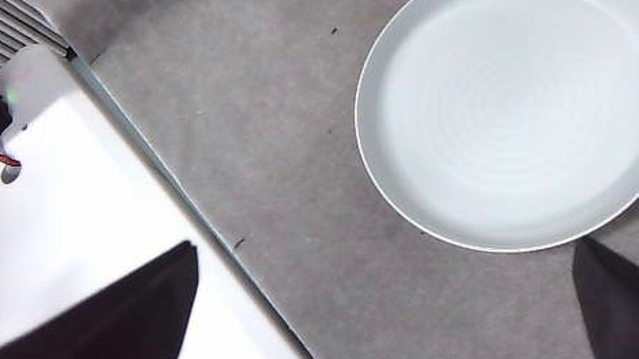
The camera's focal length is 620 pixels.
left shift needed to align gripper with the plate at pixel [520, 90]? No
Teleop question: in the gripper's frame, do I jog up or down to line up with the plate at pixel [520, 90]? Down.
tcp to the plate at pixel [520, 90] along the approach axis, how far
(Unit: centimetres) 24.6cm forward.
